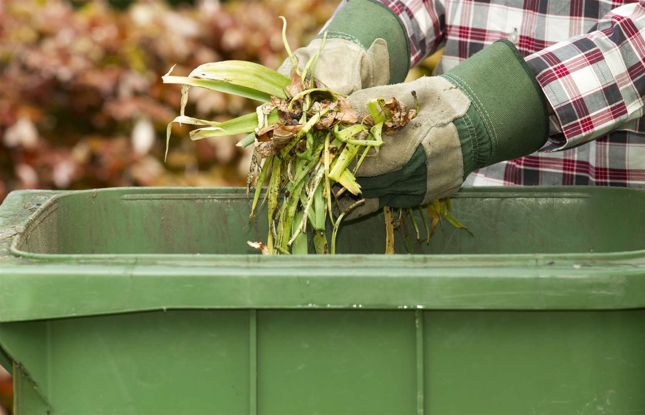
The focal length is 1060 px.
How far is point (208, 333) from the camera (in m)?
0.817
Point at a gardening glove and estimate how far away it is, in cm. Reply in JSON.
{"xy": [452, 129], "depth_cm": 95.3}
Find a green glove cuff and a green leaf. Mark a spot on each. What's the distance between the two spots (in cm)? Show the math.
Green glove cuff: pixel (499, 107), depth ≈ 97.1 cm
Green leaf: pixel (233, 126), depth ≈ 98.0 cm
Difference in the image plane ≈ 24.4 cm
Depth difference = 98.0 − 97.1 = 0.9 cm
Straight-line distance = √(difference in the image plane² + depth difference²) = √(24.4² + 0.9²) = 24.4 cm
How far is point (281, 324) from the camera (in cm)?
81.4
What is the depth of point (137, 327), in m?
0.817
